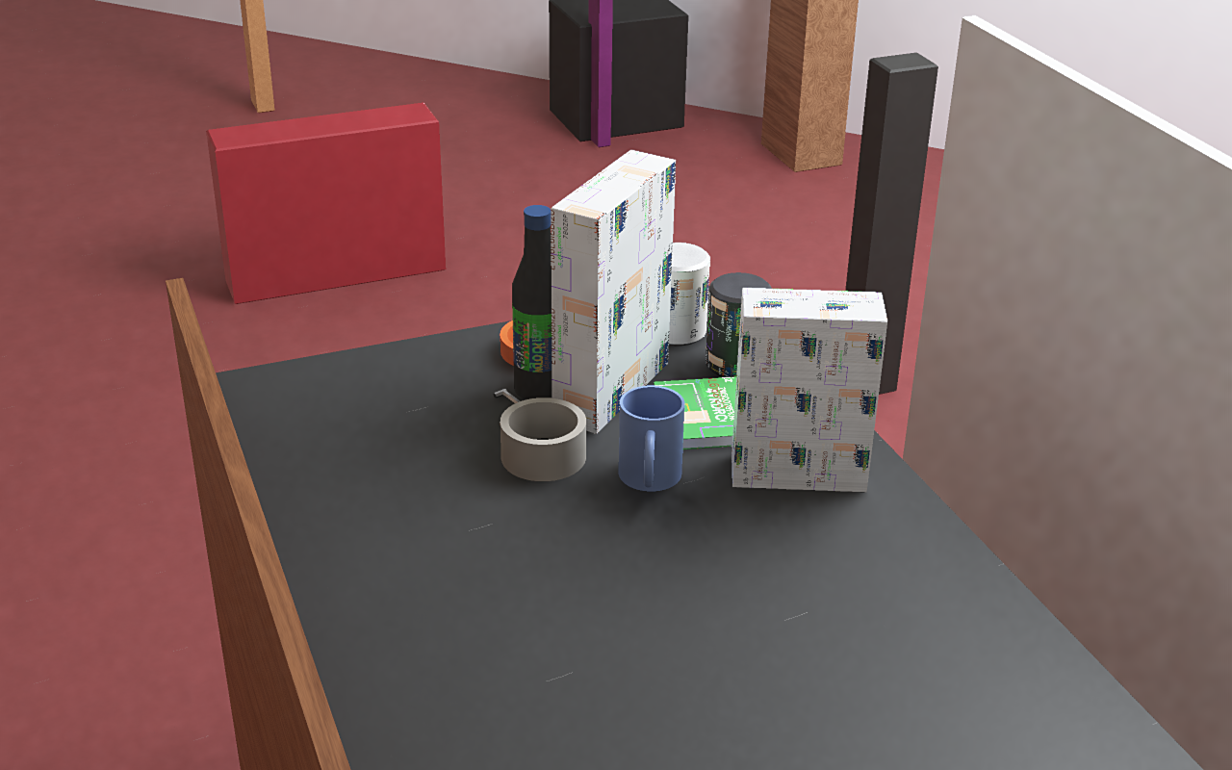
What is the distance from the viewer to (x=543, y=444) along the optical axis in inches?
65.37

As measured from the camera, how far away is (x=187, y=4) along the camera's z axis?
5.31 meters

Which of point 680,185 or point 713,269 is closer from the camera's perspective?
point 713,269

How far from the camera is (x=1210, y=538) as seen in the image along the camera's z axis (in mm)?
1757

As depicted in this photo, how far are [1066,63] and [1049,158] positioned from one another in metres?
2.46

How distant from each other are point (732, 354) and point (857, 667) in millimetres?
514

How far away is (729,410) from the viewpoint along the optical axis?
178.5cm

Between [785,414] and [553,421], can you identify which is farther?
[553,421]

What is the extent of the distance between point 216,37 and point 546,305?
3.78 metres

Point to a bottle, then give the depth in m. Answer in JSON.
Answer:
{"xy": [533, 308], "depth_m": 1.758}

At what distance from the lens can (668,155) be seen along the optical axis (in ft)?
14.38

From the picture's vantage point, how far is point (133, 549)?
2822 mm

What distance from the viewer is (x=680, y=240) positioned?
3928mm

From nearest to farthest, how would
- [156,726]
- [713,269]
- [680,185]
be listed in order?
[156,726]
[713,269]
[680,185]

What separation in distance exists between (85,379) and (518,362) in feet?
5.96

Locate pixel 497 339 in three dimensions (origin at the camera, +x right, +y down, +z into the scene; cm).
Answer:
(-14.8, -5.7, 194.5)

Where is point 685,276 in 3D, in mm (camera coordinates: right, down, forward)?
(84, -131, 1883)

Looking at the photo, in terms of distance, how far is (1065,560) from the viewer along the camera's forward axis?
203.1 centimetres
